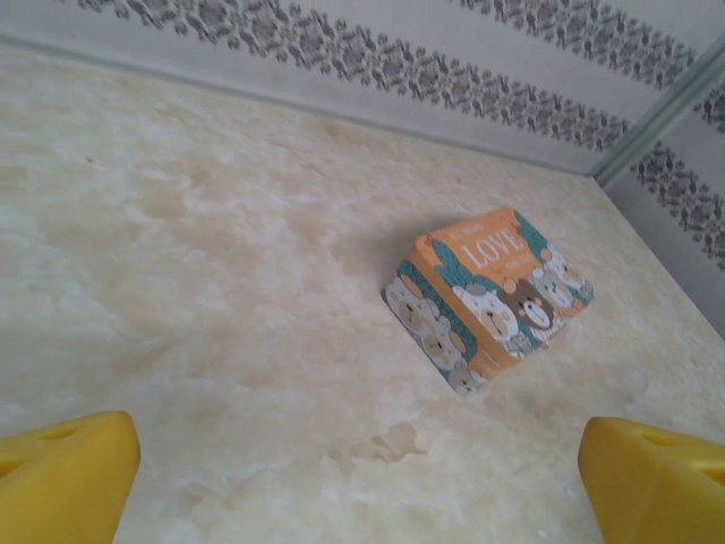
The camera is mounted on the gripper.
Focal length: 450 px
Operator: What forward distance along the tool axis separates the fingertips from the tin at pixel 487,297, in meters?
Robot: 0.251
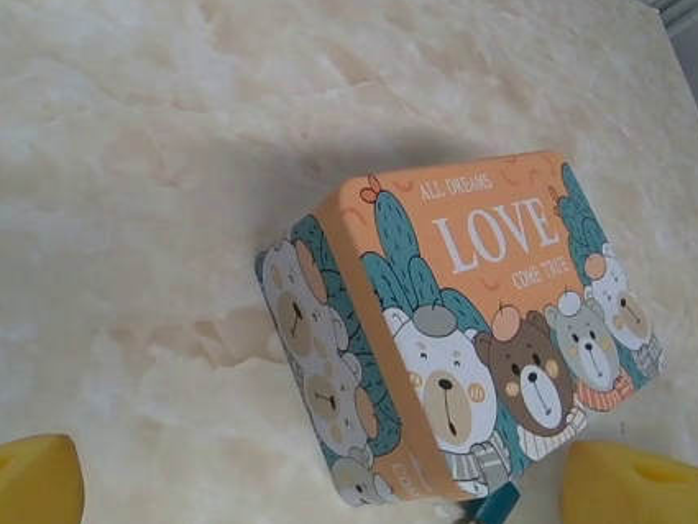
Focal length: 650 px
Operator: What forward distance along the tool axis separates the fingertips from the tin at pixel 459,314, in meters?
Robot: 0.150
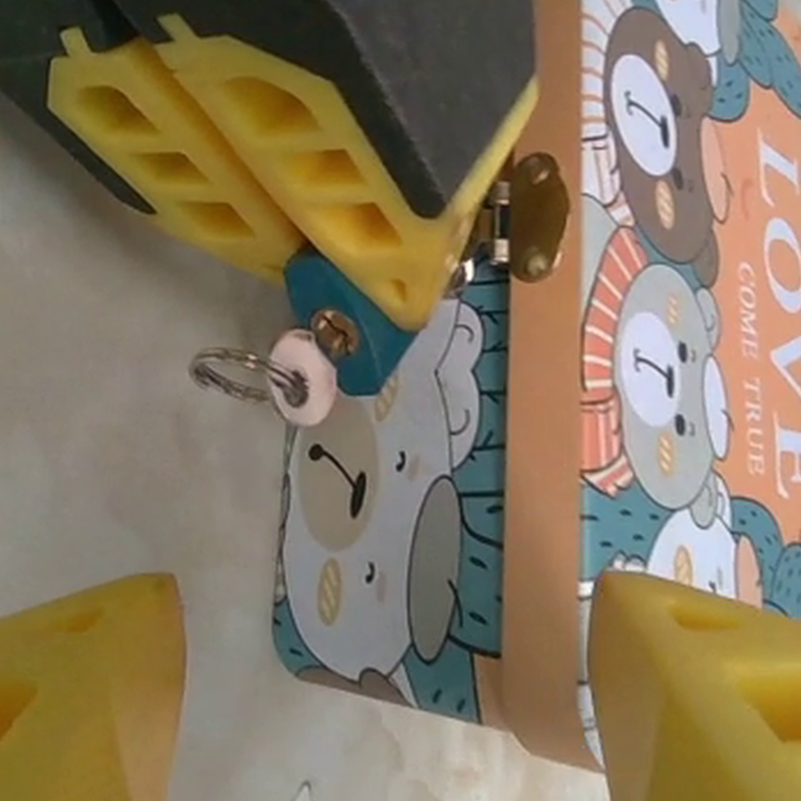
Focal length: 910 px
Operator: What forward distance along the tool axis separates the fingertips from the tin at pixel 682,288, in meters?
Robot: 0.082
